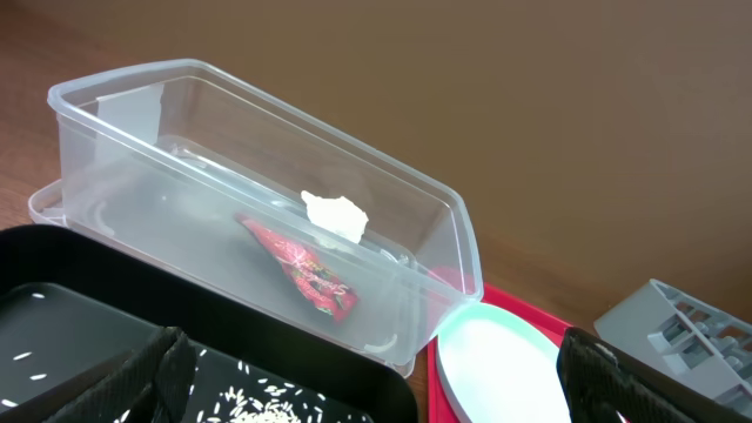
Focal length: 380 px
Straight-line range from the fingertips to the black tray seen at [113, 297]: 23 centimetres.
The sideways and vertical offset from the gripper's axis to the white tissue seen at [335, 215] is 4 centimetres to the left and 10 centimetres down.
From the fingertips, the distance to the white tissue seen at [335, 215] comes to 29 centimetres.
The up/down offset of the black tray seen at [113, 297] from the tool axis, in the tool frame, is 9 centimetres down.
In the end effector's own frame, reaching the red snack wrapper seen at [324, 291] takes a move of 4 centimetres to the left, 10 centimetres down and 16 centimetres forward.
